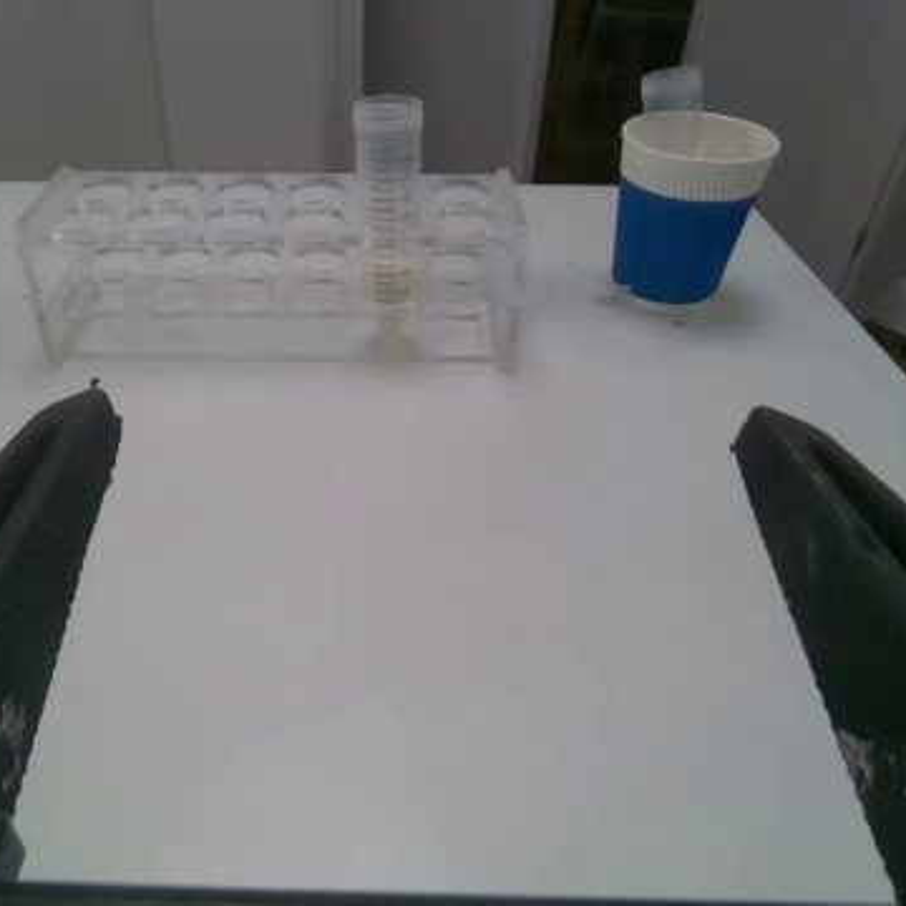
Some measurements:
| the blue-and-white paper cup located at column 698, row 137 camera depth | 17 in |
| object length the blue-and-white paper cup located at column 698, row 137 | 4 in |
